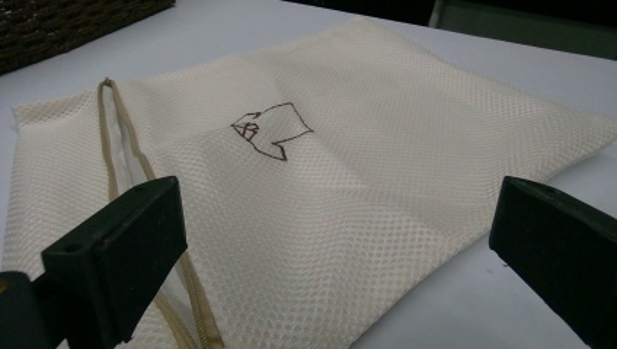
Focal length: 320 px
From the camera, how far is the surface at (x=246, y=330)? Answer in mm.
=> 131 mm
Give me the range from the camera to the surface at (x=200, y=25). Answer in mm.
=> 409 mm
Can you tell me whether the surface at (x=446, y=93) or the surface at (x=294, y=128) is closer to the camera?
=> The surface at (x=294, y=128)
